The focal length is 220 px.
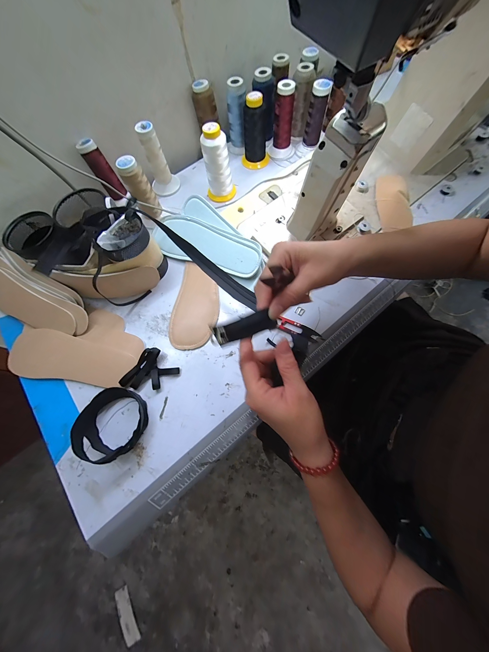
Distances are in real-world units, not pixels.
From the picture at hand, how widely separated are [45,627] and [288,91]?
5.620 feet

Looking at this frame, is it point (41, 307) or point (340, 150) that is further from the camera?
point (41, 307)

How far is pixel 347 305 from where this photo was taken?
375mm

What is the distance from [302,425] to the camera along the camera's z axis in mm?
211

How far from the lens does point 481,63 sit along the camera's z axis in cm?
29.9

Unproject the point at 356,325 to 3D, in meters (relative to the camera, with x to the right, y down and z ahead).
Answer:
(0.192, -0.001, 0.376)

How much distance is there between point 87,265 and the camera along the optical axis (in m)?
0.338

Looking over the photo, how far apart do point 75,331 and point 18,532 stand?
1.184 metres

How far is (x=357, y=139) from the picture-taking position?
24.7cm

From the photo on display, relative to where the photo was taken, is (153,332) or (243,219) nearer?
(153,332)

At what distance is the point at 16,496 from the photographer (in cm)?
96.5

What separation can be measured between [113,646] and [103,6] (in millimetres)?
1619

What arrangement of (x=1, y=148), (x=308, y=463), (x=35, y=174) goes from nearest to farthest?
1. (x=308, y=463)
2. (x=1, y=148)
3. (x=35, y=174)

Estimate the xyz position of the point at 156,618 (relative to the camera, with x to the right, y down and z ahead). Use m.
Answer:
(-0.310, 1.027, 0.771)

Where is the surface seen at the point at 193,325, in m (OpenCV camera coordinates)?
(-0.087, -0.001, 0.376)

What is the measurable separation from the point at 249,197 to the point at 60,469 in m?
0.552

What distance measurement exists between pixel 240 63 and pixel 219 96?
0.083m

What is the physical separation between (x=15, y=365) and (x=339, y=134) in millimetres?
579

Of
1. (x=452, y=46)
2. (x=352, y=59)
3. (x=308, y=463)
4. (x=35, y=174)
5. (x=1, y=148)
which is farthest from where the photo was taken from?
(x=35, y=174)

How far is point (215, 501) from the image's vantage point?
2.934 feet

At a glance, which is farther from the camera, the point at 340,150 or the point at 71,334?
the point at 71,334

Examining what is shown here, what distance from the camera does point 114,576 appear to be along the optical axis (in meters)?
0.830

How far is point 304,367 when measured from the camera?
1.166 ft
